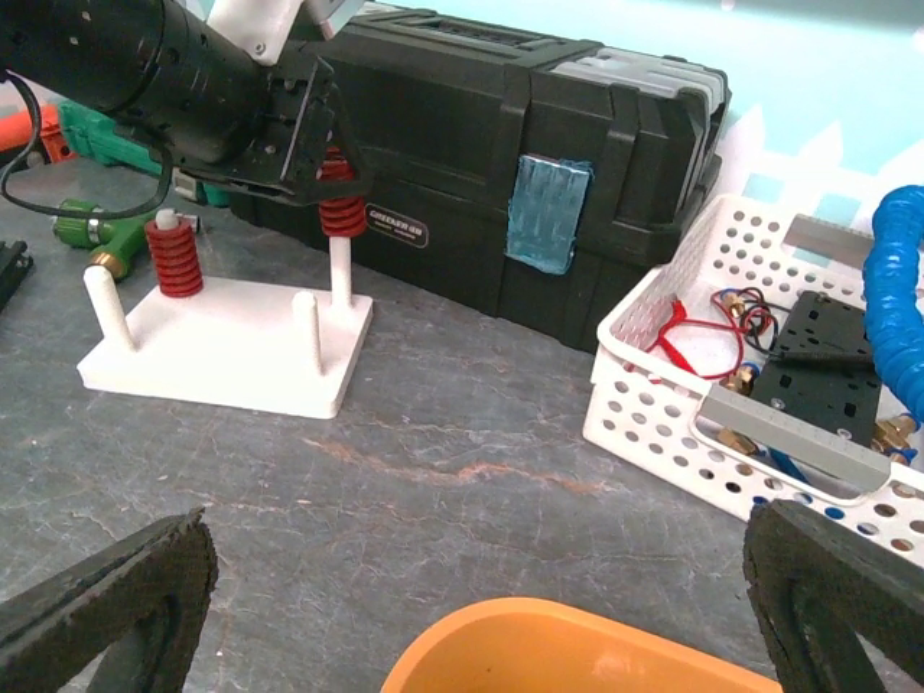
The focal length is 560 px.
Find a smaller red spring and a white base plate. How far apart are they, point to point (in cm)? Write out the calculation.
Smaller red spring: at (175, 256), depth ≈ 37.9 cm
White base plate: at (228, 347), depth ≈ 36.2 cm
Offset across the image ≈ 7.6 cm
Depth offset = 37.9 − 36.2 = 1.7 cm
Total distance = √(offset across the image² + depth offset²) = √(7.6² + 1.7²) = 7.8 cm
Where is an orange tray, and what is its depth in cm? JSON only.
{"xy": [506, 646], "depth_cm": 19.5}
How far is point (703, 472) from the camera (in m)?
0.303
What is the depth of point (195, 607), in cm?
9.3
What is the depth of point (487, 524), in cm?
29.0
